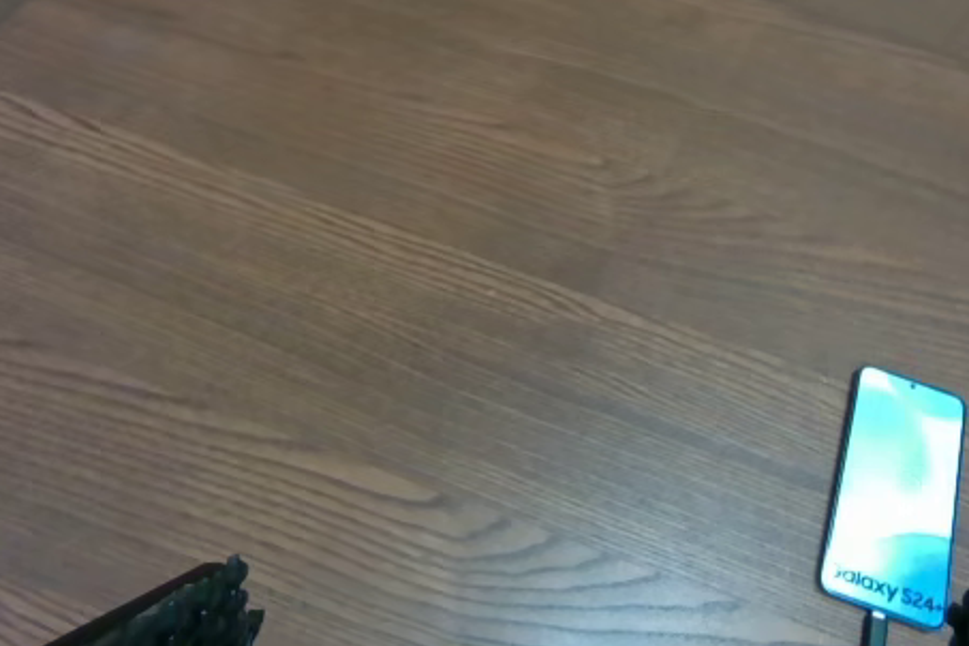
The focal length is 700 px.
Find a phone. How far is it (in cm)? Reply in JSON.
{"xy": [890, 535], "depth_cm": 42.2}
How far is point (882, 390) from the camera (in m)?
0.46
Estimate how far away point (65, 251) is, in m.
0.45
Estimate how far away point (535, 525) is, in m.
0.41
